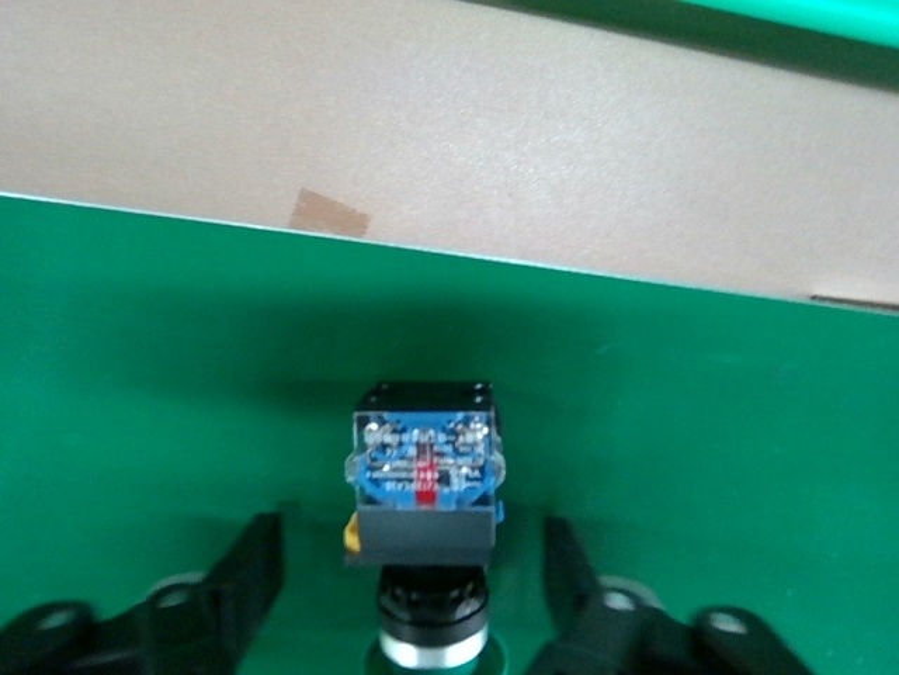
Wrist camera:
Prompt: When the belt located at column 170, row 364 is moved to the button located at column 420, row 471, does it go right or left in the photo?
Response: Right

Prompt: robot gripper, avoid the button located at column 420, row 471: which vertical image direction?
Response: Down

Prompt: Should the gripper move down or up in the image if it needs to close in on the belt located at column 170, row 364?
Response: Up

